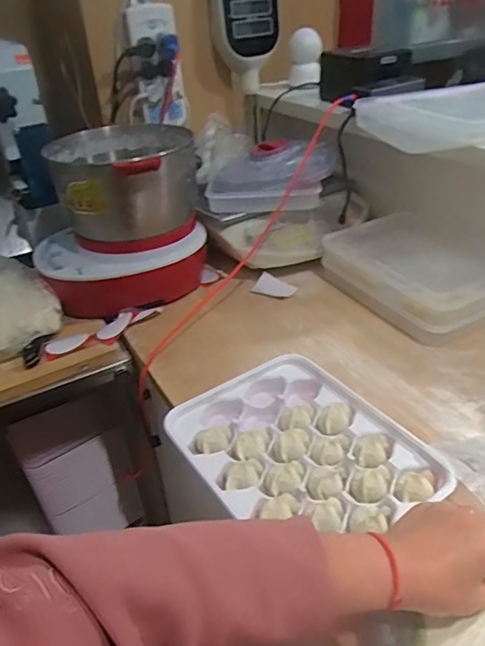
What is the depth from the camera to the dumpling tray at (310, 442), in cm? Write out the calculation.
Opposite edges: (170, 459), (456, 478)
Actual size across the line of sight ≈ 33.3 cm
Size in the image = √((456 - 170)² + (478 - 459)²) = 287 px
Focal length ≈ 510 px
Depth = focal length · actual size / size in the image = 510 · 33.3 / 287 = 59.2 cm
